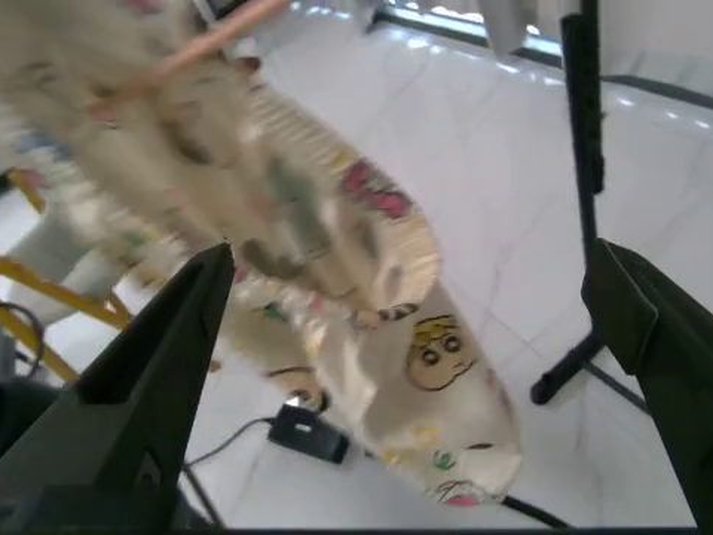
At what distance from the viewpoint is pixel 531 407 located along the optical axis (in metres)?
1.03

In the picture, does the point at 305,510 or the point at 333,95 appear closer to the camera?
the point at 305,510

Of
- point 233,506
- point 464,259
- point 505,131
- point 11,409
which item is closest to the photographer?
point 11,409

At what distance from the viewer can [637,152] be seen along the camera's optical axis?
1359mm

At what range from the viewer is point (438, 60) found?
2105mm

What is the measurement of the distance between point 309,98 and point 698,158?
1700 mm

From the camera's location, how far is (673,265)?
1.10 metres

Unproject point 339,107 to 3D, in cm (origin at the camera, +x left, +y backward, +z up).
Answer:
(7.6, -219.8, 72.8)

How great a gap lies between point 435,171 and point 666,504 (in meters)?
1.15

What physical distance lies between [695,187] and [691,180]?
0.03 metres

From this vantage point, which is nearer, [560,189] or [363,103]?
[560,189]

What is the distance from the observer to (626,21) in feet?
4.66

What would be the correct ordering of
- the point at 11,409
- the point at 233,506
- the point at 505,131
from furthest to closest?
the point at 505,131
the point at 233,506
the point at 11,409

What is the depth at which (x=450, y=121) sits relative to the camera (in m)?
1.80

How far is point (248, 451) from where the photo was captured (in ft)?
4.04

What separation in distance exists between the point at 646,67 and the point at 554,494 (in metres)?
1.30

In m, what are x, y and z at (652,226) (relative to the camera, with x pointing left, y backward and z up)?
(-0.755, -1.189, 0.104)

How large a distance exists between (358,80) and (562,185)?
1.25 metres

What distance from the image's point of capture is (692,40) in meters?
1.29

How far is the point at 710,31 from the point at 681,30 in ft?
0.28

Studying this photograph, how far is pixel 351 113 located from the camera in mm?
2123

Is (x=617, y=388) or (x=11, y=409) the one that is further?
(x=617, y=388)

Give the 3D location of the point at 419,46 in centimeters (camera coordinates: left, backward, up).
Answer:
(-29.9, -225.3, 104.0)
